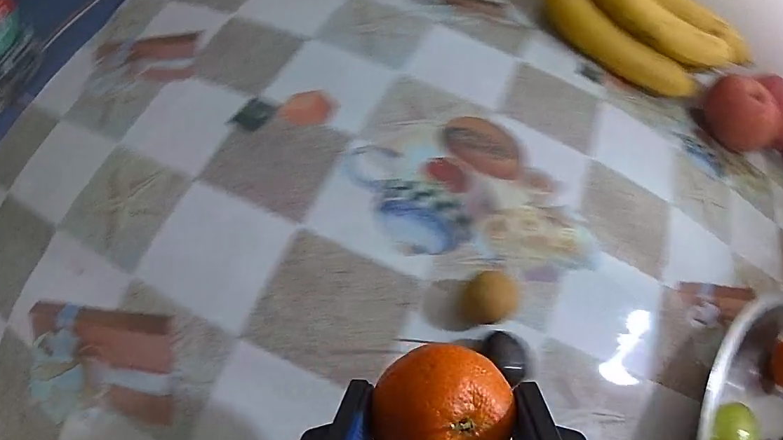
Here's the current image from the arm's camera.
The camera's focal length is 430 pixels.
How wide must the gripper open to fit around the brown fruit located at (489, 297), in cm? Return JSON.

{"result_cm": 2.6}

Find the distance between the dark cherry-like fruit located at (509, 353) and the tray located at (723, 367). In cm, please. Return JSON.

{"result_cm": 12.1}

